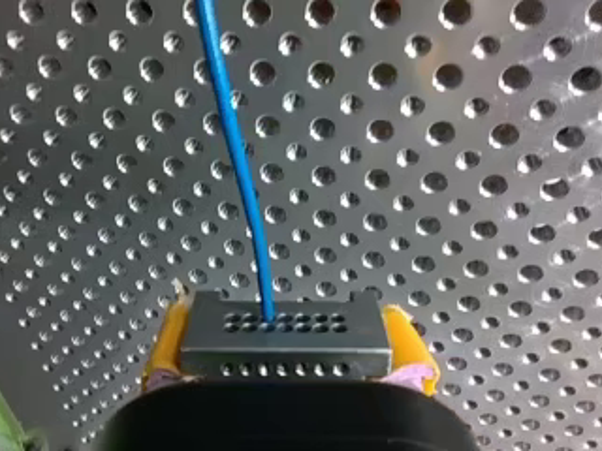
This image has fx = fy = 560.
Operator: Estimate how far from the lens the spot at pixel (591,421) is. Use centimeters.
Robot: ~27.6 centimeters
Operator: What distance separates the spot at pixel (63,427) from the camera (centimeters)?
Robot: ~38.2 centimeters
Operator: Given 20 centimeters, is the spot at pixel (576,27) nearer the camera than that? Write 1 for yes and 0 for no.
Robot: 1
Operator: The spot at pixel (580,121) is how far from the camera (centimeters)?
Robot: ~18.6 centimeters
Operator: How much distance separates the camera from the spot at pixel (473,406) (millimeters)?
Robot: ~288 millimeters
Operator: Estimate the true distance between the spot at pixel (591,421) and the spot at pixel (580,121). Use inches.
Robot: ~6.5 inches
